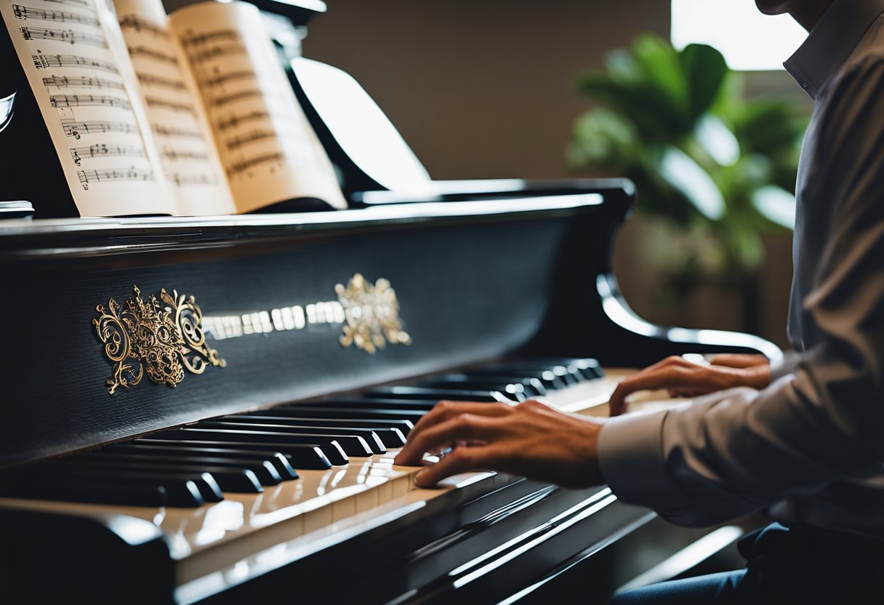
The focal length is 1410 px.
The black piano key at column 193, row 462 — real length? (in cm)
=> roughly 9.1 centimetres
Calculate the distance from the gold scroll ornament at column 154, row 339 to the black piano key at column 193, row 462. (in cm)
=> roughly 10.2 centimetres
